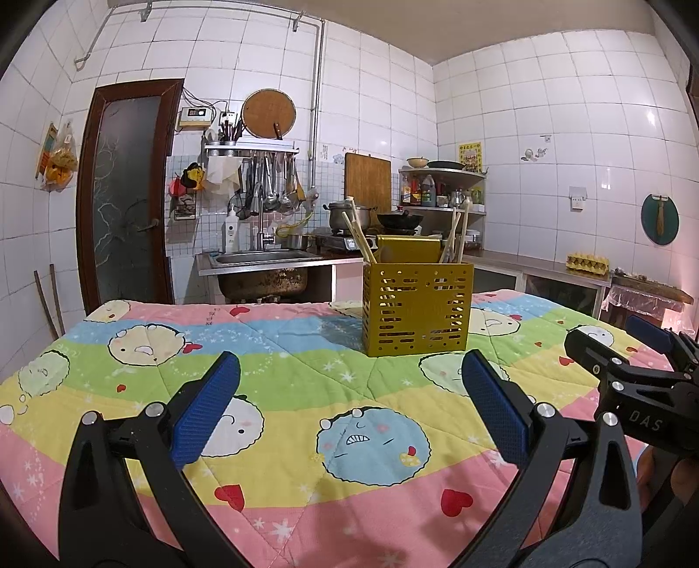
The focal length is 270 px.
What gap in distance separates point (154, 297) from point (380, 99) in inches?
88.57

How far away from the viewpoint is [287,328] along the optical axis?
16.98 inches

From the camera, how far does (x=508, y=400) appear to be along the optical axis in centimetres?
7.1

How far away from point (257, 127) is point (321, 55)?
0.821m

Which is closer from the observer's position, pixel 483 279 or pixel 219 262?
pixel 219 262

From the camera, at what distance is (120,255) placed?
1.173 meters

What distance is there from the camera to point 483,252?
185.2cm

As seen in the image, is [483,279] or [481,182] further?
[481,182]

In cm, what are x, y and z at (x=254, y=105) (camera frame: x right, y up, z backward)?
(-60.2, 109.9, -139.2)

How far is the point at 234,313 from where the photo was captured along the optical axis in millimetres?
477

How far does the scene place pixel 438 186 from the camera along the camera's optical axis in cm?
211.9

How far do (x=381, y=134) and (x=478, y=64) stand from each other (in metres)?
1.303

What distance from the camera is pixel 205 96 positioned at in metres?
1.219

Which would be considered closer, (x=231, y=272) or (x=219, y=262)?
(x=231, y=272)

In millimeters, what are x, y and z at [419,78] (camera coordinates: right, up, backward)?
(700, 2002, -2104)

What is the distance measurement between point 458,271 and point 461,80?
265.0cm

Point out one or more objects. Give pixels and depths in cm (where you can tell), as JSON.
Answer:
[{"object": "cartoon-print quilt", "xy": [284, 385], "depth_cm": 28.2}, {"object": "yellow perforated utensil holder", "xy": [417, 306], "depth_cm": 35.7}, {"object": "dark door", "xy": [127, 197], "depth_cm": 112.9}, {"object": "egg tray", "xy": [588, 262]}, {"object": "steel sink", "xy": [262, 258]}, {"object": "pot", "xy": [350, 214]}]

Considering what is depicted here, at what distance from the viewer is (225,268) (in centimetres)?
100.1
